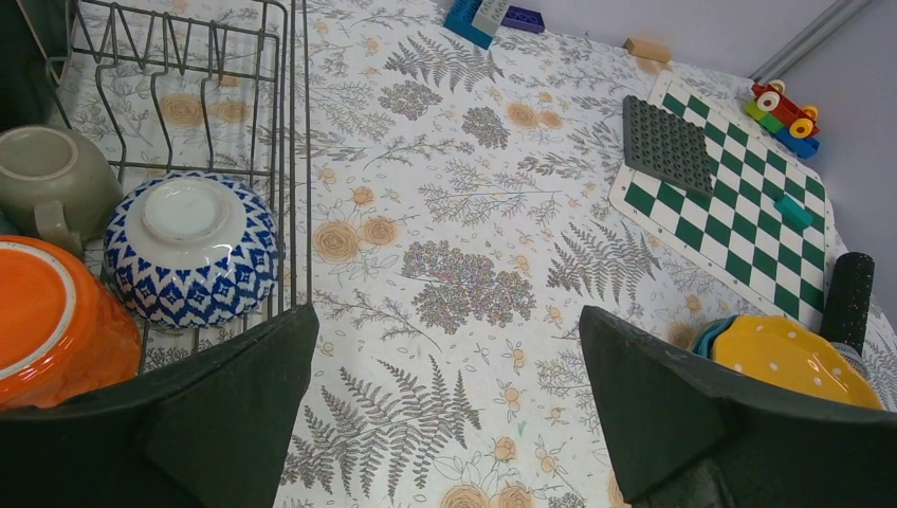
If a hook dragged the grey cup seen at 48,181 horizontally until it reached the nearer side edge of the picture, would it move left or right? Answer: left
Which side edge of the image, right or left, would the orange mug seen at 54,318 reach first if pushed sideways along the shortest route out? Answer: left
Suppose the picture were reflected as in a mirror. Where would the gripper sit relative to the grey cup seen at 48,181, left or right? Answer: left
